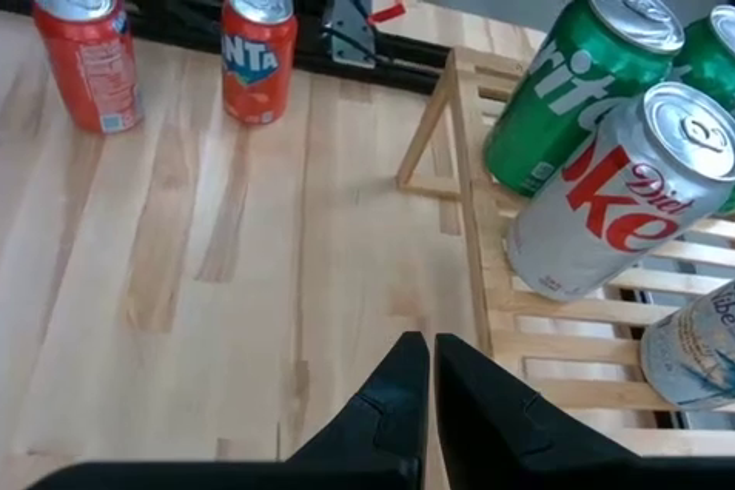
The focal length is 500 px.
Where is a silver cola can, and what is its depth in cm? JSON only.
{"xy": [644, 179], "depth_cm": 21.1}
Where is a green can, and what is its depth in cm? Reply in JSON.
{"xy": [614, 40], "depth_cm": 24.1}
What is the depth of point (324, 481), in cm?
3.5
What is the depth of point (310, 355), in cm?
42.0
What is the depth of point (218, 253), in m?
0.44
